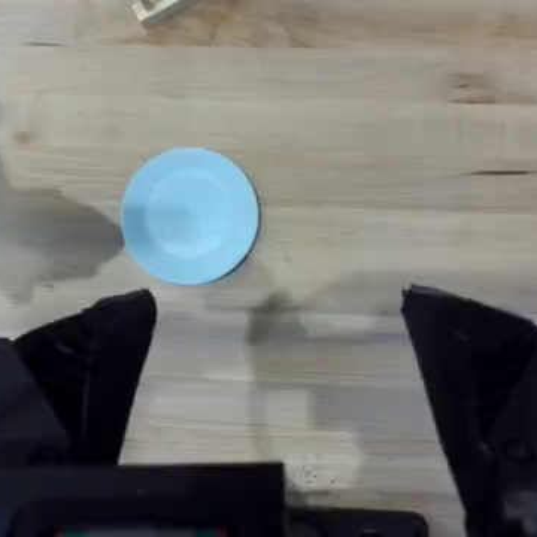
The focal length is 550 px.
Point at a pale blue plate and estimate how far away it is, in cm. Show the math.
Position in the image: (190, 202)
Opposite edges: (121, 216), (258, 216)
Size in the image = 258 − 121 = 137 px
Real size ≈ 11.5 cm
Depth = focal length × real size ÷ size in the image = 550 × 11.5 ÷ 137 = 46.2 cm
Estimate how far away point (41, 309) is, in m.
0.46
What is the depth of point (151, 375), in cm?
45.0
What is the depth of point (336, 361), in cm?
44.5
